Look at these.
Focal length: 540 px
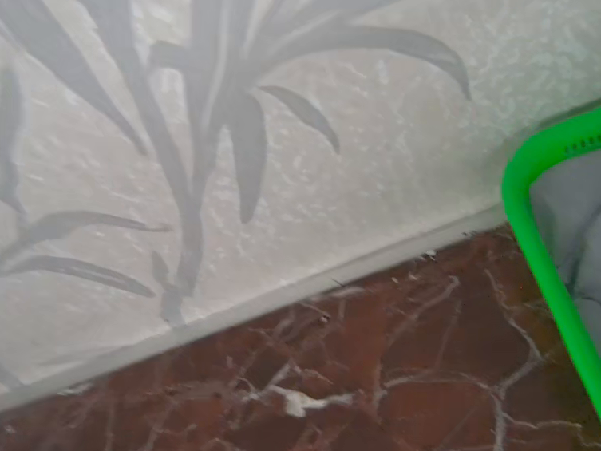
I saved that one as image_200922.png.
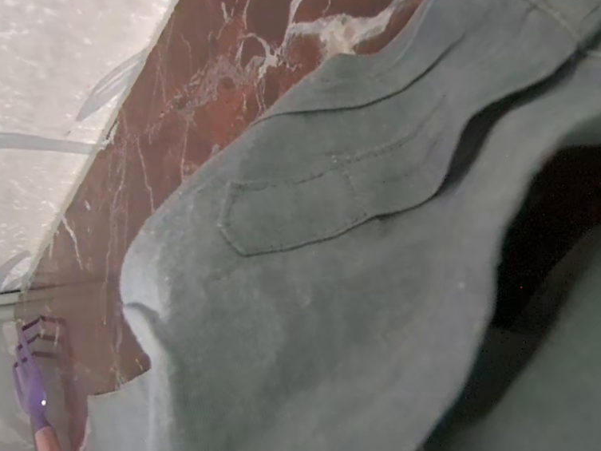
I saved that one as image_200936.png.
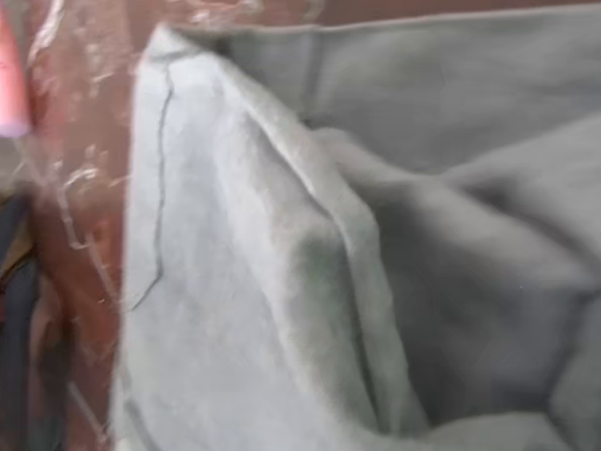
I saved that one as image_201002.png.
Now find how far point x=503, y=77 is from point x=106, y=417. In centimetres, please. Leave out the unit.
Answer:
31.3
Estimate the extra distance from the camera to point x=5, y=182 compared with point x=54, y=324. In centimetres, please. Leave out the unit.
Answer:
11.1
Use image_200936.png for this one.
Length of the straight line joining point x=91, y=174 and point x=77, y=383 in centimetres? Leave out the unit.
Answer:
19.5
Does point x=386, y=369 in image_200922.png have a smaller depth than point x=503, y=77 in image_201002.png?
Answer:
No.
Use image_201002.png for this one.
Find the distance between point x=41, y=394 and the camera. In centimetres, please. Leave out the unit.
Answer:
38.9
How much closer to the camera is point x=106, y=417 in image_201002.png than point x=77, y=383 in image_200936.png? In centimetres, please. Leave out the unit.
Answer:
18.1
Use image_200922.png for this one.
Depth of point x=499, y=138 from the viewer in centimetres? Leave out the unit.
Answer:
50.0
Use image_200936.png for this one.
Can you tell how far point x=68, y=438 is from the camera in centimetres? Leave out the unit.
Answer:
56.7
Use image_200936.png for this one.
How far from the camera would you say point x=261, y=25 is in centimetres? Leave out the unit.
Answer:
24.7
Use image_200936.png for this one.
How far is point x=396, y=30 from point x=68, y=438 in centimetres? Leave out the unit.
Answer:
53.0
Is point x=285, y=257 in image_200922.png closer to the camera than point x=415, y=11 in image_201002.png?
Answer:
No.
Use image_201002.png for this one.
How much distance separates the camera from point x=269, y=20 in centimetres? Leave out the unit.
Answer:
21.3
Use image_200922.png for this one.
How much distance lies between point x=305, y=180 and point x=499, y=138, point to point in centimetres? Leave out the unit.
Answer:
19.1
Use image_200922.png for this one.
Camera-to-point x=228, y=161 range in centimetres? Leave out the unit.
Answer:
48.6
